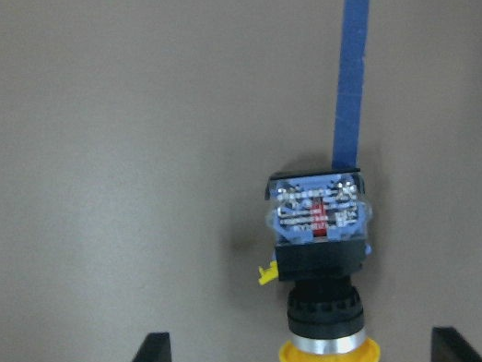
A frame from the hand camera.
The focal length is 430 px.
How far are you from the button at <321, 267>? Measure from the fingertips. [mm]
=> 29
